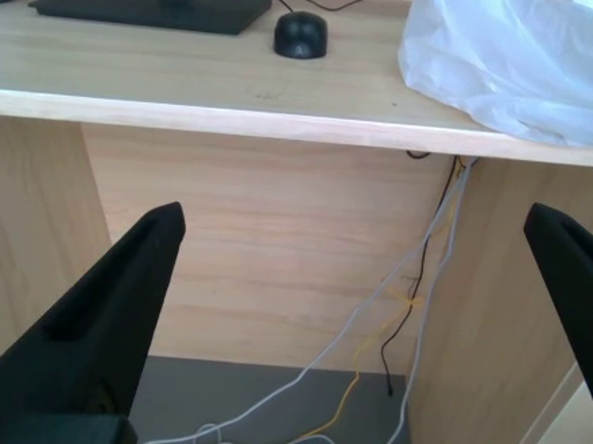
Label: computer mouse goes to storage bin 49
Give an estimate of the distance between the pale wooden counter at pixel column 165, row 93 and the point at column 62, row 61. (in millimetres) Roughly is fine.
111 mm
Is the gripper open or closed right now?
It is open.
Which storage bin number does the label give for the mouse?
Bin 49
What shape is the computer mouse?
The mouse is a rounded oval.
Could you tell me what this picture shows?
A pale wooden desk with a black computer mouse and a white plastic bag on top, and several loose cables hanging down underneath, seen between two black gripper fingers.
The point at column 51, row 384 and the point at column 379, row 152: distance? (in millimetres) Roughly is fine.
727 mm
